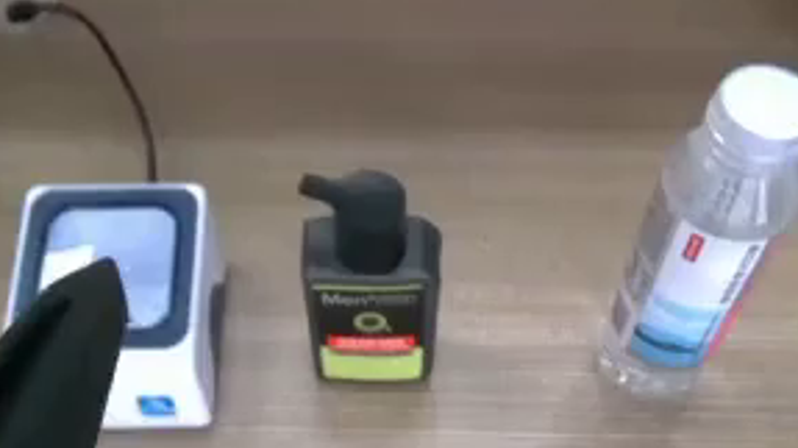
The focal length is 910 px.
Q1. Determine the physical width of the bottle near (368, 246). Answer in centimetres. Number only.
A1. 6.2

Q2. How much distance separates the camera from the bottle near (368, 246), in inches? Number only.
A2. 15.9

